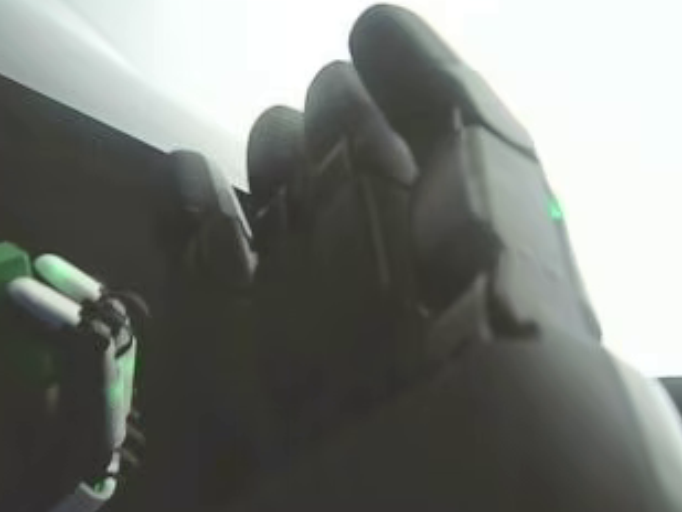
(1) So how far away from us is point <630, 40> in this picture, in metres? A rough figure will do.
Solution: 0.48 metres
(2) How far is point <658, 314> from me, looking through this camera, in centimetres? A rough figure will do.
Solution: 68 centimetres
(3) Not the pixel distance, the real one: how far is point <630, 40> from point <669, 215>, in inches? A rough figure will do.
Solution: 7 inches
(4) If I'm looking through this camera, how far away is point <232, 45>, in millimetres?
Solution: 513 millimetres
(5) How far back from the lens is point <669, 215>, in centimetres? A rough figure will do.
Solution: 59 centimetres
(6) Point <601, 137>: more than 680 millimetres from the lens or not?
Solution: nope
